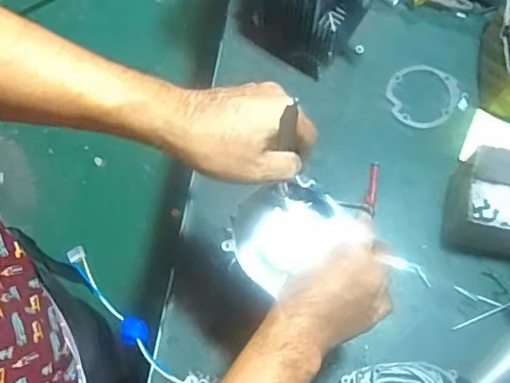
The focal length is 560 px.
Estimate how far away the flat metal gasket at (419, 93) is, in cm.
81.5
